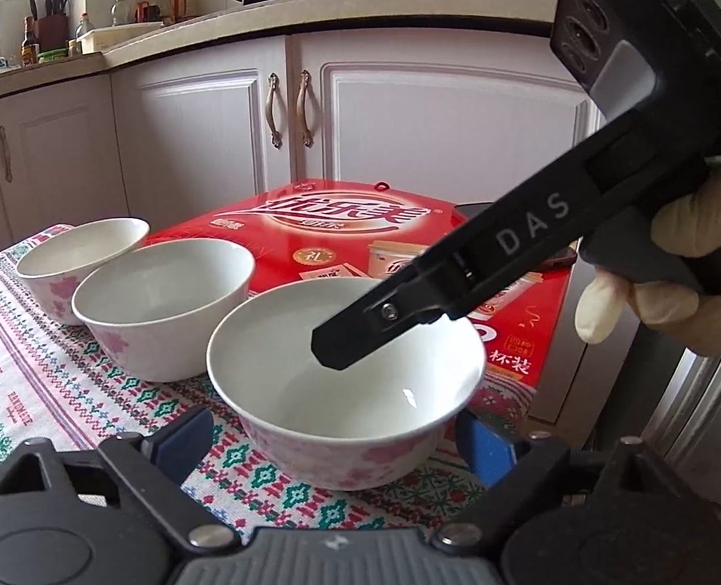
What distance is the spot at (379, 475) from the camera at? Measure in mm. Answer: Roughly 130 mm from the viewpoint.
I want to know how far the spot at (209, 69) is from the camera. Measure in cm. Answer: Depth: 76.2 cm.
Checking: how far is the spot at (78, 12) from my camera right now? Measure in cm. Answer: 94.2 cm from the camera.
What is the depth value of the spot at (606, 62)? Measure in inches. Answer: About 5.0 in.
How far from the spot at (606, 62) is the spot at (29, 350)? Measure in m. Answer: That's roughly 0.373 m.
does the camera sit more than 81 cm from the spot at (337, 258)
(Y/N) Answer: N
